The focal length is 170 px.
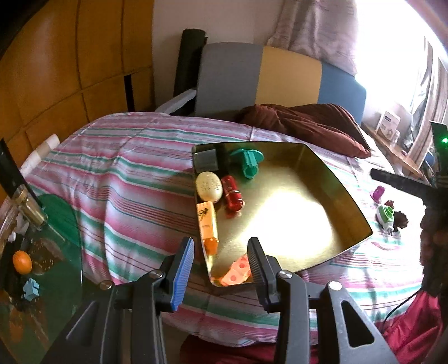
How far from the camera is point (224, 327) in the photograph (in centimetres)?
17.1

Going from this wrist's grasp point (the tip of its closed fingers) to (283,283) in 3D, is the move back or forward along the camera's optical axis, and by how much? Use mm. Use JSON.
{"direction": "back", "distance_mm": 61}

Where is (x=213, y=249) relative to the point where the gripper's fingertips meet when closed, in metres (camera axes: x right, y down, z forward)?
(-0.009, 0.037, 0.093)

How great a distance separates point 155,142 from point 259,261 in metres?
0.45

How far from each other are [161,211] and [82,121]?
84.7 cm

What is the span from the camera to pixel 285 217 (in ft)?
0.94

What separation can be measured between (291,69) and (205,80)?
0.53 meters

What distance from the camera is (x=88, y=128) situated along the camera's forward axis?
1.771ft

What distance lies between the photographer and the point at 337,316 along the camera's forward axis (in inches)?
1.71

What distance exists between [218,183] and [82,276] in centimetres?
28.1

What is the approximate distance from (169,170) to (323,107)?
70.5cm

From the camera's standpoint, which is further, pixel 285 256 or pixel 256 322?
pixel 285 256

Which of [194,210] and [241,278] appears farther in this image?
[194,210]

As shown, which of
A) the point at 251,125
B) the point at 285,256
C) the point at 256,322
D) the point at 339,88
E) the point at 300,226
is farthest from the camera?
the point at 339,88

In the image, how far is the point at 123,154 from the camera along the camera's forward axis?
15.35 inches

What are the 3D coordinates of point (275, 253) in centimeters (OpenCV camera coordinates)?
(8.4, 8.7, 24.1)

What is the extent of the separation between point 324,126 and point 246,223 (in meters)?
0.49

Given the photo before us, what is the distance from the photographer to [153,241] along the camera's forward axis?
0.795 feet

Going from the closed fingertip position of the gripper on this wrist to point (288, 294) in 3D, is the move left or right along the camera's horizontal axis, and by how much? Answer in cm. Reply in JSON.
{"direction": "right", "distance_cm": 3.0}

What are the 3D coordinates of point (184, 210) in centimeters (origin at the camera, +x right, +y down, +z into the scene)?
(-6.1, 2.3, 28.9)

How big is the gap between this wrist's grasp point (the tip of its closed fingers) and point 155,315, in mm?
84

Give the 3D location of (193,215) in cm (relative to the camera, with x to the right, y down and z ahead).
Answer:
(-4.4, 3.1, 28.3)

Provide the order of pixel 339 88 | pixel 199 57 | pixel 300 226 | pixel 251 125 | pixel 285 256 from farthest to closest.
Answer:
pixel 199 57 > pixel 339 88 > pixel 251 125 > pixel 300 226 > pixel 285 256

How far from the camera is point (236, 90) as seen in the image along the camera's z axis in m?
0.89

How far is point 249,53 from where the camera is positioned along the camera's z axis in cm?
75.6

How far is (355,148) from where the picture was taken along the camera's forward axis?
0.45m

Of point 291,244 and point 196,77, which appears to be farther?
point 196,77
